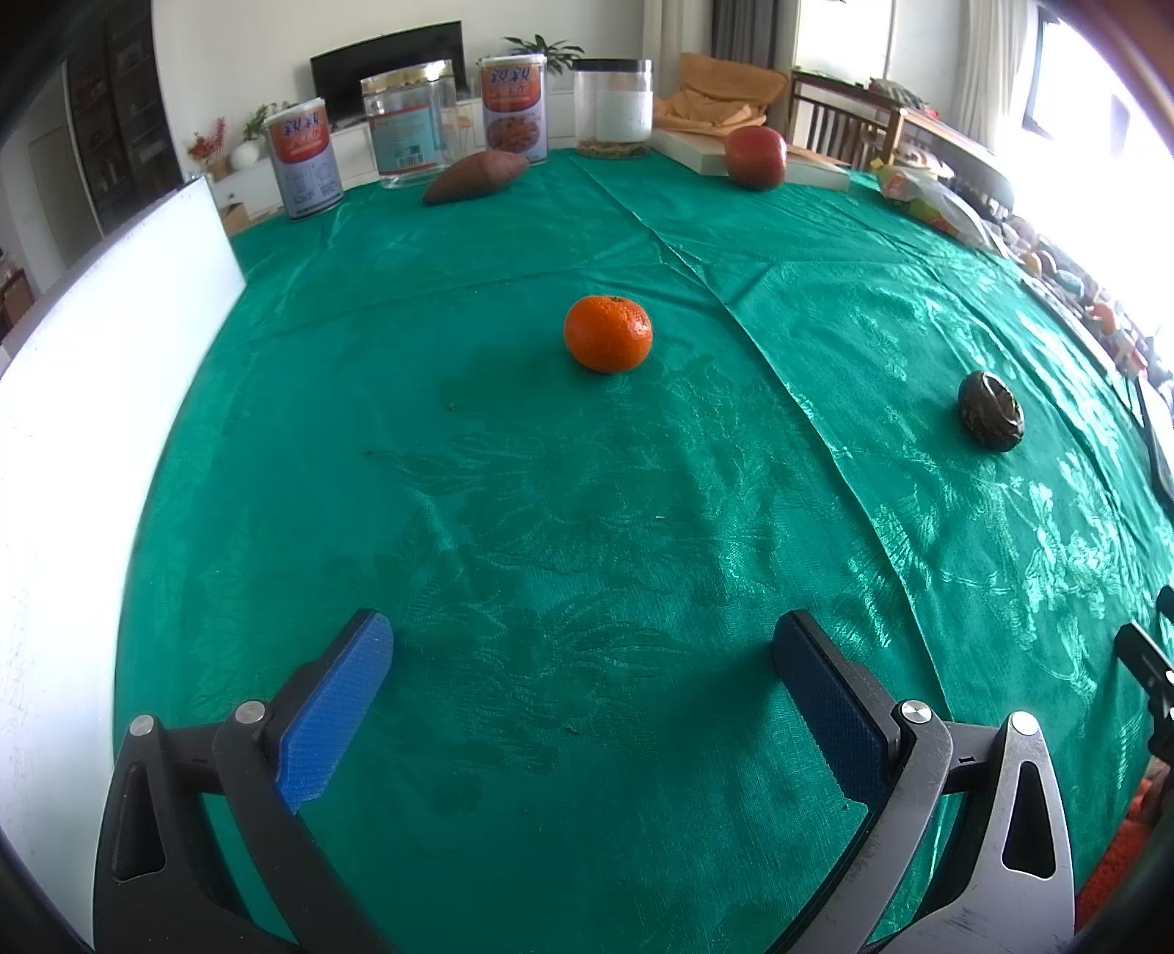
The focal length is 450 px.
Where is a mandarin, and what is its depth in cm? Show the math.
Pixel: (605, 329)
Endpoints: (563, 334), (651, 334)
Size in pixels = 651 − 563 = 88 px
Physical size ≈ 3.2 cm
Distance = focal length × physical size / size in pixels = 450 × 3.2 / 88 = 16.4 cm
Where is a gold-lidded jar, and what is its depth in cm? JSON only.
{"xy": [425, 144], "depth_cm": 31.9}
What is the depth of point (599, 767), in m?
0.093
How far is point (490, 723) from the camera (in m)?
0.100
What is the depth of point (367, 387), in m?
0.170
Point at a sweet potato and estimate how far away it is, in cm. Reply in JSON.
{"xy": [483, 173], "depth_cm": 28.6}
